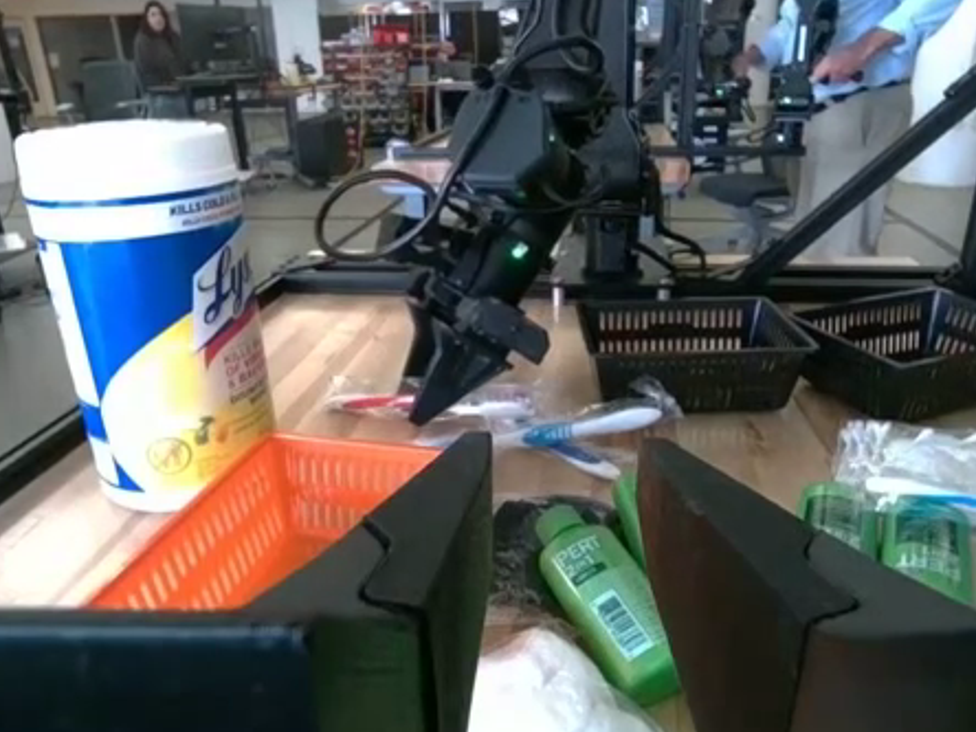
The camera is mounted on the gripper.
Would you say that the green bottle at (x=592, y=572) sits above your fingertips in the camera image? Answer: no
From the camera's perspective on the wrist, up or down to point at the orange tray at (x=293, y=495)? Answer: down
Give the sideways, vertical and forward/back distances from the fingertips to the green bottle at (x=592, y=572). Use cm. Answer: right 2.9 cm, down 14.2 cm, forward 16.6 cm
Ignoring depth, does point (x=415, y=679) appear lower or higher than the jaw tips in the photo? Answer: lower
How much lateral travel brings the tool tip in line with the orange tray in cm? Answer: left 12.3 cm
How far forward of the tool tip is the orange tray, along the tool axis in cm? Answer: 23.7 cm
